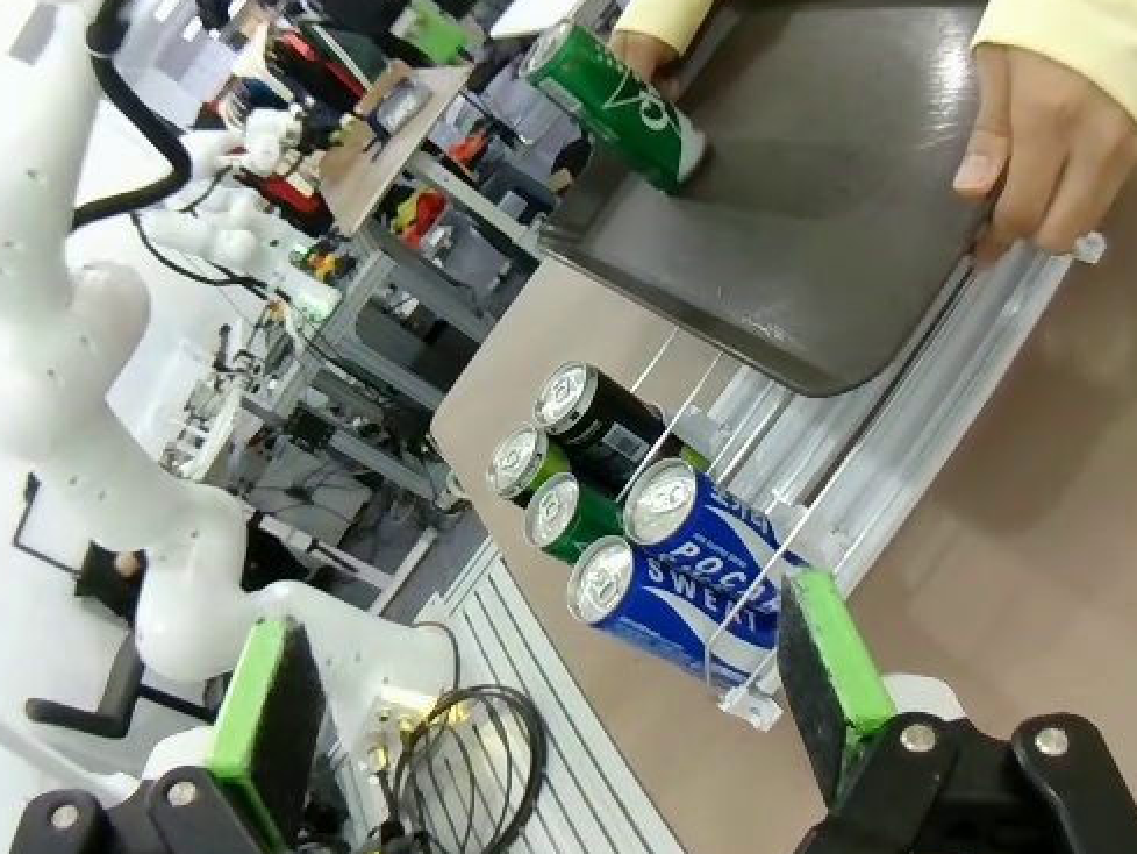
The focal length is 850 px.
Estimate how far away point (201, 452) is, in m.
2.536
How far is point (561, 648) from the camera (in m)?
0.671
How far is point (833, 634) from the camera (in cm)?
11.8
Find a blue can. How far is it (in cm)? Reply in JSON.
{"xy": [689, 524], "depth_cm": 43.5}
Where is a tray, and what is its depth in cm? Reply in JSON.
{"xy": [819, 231], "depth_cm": 47.6}
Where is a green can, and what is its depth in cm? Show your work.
Location: (570, 513)
Edges: (553, 555), (593, 489)
Span in pixels = sqrt((593 - 553)^2 + (555 - 489)^2) = 77 px
Actual span ≈ 4.7 cm
Distance = focal length * actual span / span in pixels = 850 * 4.7 / 77 = 51.9 cm
